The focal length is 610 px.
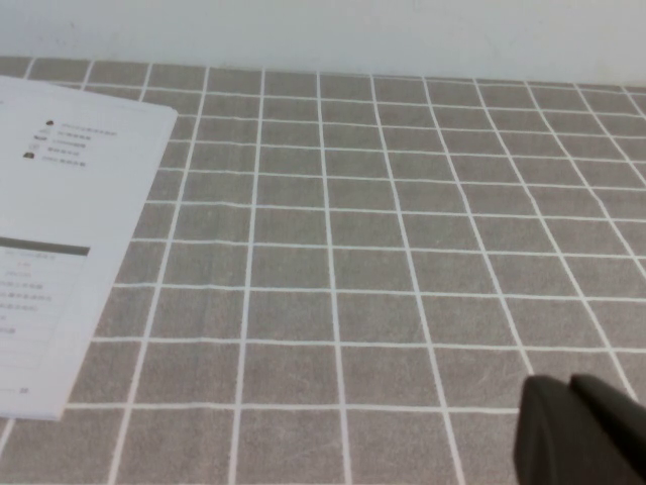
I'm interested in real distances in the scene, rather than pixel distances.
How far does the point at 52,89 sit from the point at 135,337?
0.903 ft

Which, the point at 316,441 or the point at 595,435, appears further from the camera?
the point at 316,441

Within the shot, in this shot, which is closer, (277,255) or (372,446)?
(372,446)

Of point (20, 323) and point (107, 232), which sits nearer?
point (20, 323)

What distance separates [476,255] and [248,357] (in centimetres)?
16.7

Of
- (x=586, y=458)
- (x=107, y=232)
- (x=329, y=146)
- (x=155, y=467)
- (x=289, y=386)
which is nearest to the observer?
(x=586, y=458)

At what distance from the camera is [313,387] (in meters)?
0.30

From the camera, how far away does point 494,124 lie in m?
0.53

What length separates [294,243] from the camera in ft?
1.26

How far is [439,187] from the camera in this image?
1.469 feet

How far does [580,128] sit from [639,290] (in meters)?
0.20

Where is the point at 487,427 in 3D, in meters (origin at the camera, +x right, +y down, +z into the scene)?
(0.080, 0.083, 0.296)

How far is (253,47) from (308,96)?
71 millimetres

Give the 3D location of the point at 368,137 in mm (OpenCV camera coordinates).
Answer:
(38, -94, 491)

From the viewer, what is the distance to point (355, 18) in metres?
0.54

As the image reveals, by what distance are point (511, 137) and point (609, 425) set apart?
0.45m

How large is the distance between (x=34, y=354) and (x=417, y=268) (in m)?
0.22

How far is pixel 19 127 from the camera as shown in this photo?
441mm

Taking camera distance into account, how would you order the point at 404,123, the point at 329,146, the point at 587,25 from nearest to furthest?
the point at 329,146 → the point at 404,123 → the point at 587,25

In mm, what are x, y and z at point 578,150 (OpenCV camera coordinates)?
(212, -87, 509)

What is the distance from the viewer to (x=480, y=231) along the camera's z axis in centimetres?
41.2

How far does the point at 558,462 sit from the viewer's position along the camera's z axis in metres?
0.09

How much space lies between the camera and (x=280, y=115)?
505 millimetres
